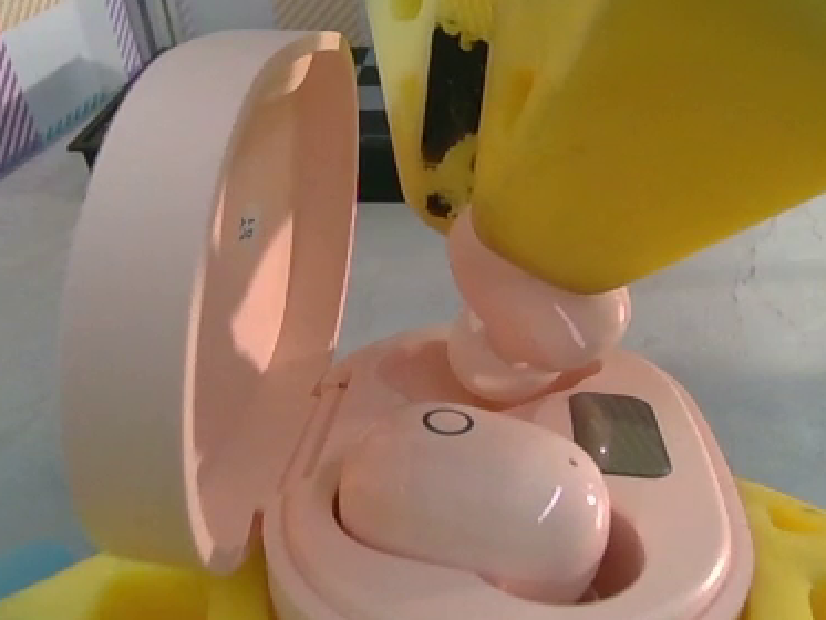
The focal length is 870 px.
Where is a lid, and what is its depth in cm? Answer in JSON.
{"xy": [257, 153], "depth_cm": 8.6}
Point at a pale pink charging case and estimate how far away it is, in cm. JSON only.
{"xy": [213, 412], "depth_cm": 7.8}
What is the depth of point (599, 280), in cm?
7.7
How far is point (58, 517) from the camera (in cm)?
37.7
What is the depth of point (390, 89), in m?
0.096
